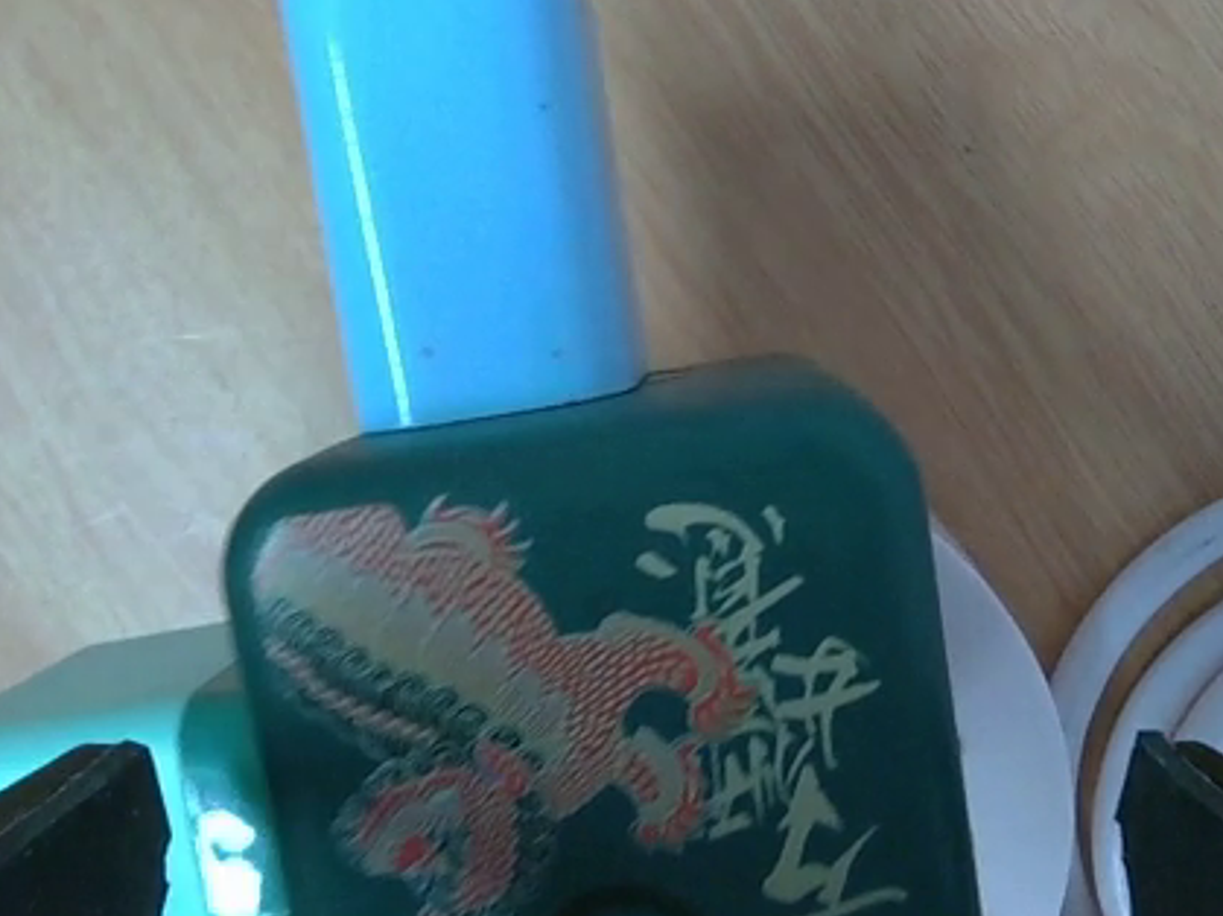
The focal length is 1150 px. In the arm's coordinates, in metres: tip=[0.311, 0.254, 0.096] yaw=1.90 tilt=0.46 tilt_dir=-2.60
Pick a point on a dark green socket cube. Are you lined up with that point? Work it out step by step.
Dark green socket cube: pixel (596, 681)
Where the gripper would land: (638, 803)
Offset right in the image ≈ -0.002 m
Offset up in the image ≈ 0.012 m
Image right, in the arm's axes = (cos(yaw), sin(yaw)) = (cos(1.90), sin(1.90)) = (-0.323, 0.946)
Image up, in the arm's axes = (-sin(yaw), cos(yaw)) = (-0.946, -0.323)
Move = offset right × image right + offset up × image up = -0.002 × (-0.323, 0.946) + 0.012 × (-0.946, -0.323) = (-0.011, -0.006) m
New position = tip + move = (0.311, 0.254) + (-0.011, -0.006) = (0.300, 0.248) m
Length of the move = √((-0.011)² + (-0.006)²) = 0.013 m
Lined up (within 0.02 m)? 0.013 < 0.02, so yes
